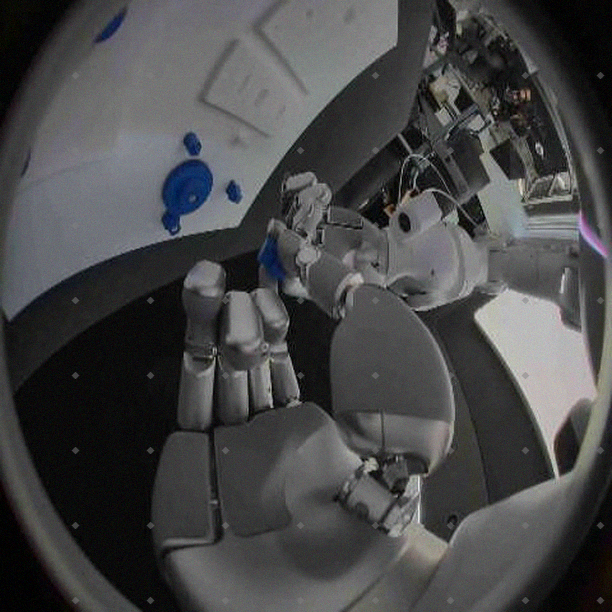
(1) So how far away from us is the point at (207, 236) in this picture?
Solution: 28.4 cm
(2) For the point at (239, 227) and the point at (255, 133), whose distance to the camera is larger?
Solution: the point at (239, 227)
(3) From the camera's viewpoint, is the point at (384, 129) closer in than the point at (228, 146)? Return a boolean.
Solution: false
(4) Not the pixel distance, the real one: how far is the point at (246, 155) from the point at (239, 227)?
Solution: 17.5 cm
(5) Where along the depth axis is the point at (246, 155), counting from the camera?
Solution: 18.8 cm
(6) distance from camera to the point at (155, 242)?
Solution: 18.3 cm
